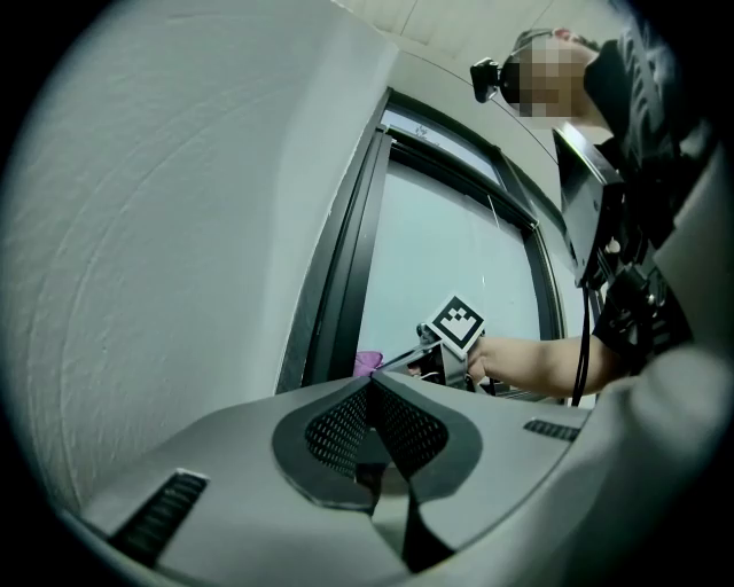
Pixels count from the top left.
(1) Is the distance from the camera to pixel 445,235 greater than the distance to pixel 492,233?
Solution: No.
(2) How far from the camera would you say pixel 467,219 is? Round it. Write numbers in words.
Solution: Twenty-three inches.
(3) What is the distance between the camera and pixel 518,296? Round it. Write numbers in words.
Solution: Twenty-two inches.
(4) What's the depth of pixel 502,196 in this frame? Round it. Write numbers in words.
Solution: Twenty-three inches.
(5) Camera-to-pixel 351,240 range? Round it. Write numbers in words.
Solution: Twelve inches.
